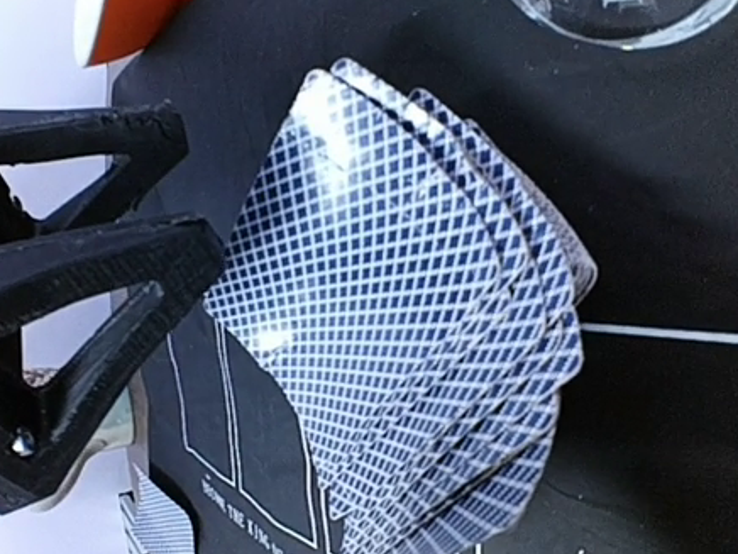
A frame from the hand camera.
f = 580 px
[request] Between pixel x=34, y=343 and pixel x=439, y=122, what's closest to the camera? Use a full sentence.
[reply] Comparing pixel x=34, y=343 and pixel x=439, y=122, the smaller distance from the camera belongs to pixel x=439, y=122.
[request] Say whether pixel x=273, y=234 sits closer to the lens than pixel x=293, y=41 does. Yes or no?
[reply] Yes.
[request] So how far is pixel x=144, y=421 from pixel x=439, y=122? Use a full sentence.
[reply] Measured in 3D, the distance from pixel x=144, y=421 to pixel x=439, y=122 is 400 mm.
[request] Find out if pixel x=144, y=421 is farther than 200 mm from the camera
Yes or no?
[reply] Yes.
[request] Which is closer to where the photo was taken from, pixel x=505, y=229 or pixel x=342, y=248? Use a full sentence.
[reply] In the depth comparison of pixel x=505, y=229 and pixel x=342, y=248, the closer one is pixel x=505, y=229.
